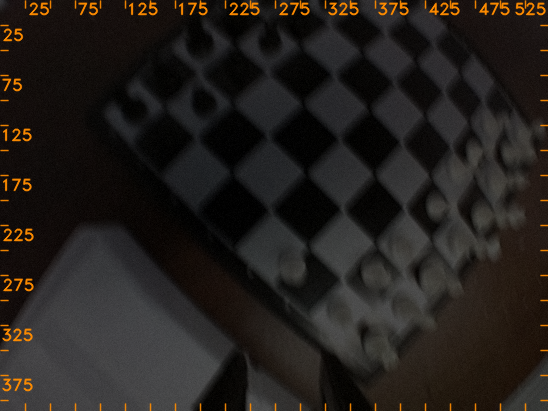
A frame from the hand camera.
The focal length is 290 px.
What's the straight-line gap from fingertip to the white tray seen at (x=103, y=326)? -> about 16.0 centimeters
